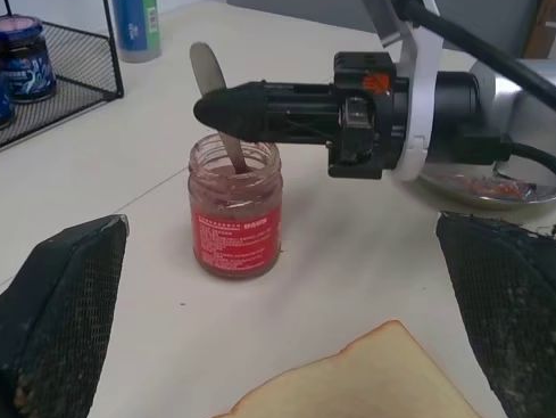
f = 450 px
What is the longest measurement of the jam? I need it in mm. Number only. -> 87
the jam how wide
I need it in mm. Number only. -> 53
